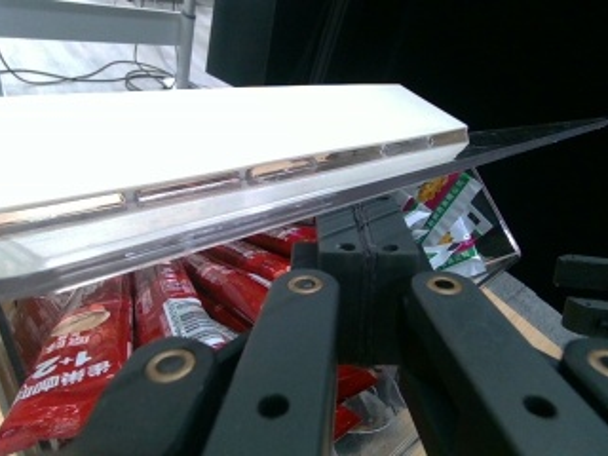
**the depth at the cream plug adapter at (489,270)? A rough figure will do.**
I don't see any cream plug adapter in this image.

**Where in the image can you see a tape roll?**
I can't find the tape roll in this picture.

**Depth of pixel (453,342) from the viewer? A rough figure will do.**
About 6 cm

**depth check: pixel (225,33) vs the red packets at (103,333), which is farther**
Pixel (225,33)

**Which is closest to the camera between pixel (312,156) and pixel (306,111)?**
Pixel (312,156)

